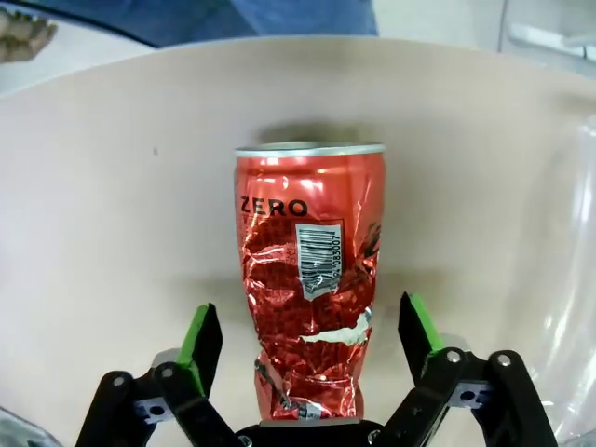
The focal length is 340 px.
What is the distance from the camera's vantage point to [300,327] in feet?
0.369

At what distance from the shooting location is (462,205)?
0.457 ft

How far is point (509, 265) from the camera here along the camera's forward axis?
14.6 centimetres

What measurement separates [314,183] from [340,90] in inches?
2.18

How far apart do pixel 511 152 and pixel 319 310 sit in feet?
0.361

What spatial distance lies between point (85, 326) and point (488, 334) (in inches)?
9.44

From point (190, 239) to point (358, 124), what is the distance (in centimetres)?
9.2

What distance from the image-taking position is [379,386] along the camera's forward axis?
0.573ft

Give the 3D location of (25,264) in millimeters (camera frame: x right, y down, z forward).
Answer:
(-179, 23, 171)

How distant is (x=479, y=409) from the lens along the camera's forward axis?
0.092 m

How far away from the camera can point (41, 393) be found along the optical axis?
0.217m

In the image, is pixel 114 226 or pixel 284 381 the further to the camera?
pixel 114 226

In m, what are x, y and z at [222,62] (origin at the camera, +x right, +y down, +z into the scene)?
(-0.032, -0.070, 0.128)

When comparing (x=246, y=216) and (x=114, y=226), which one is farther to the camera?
(x=114, y=226)

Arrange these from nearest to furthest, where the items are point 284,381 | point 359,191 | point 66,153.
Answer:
point 359,191
point 284,381
point 66,153

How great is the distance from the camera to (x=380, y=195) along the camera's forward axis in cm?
10.6

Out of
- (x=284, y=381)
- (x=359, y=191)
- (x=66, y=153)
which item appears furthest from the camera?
(x=66, y=153)

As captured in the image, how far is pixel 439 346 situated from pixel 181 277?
0.400 feet

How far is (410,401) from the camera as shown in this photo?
3.09 inches

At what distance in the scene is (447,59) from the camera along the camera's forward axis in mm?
120

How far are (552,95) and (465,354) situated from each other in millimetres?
124

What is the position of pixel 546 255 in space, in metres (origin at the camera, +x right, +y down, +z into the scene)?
(0.129, 0.013, 0.143)

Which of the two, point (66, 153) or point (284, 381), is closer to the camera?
point (284, 381)
